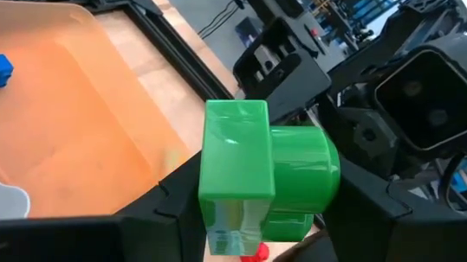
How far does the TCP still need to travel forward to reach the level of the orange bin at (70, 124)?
That'd be 0.214 m.
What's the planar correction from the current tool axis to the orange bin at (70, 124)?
Go 0.213 m to the left and 0.077 m down.
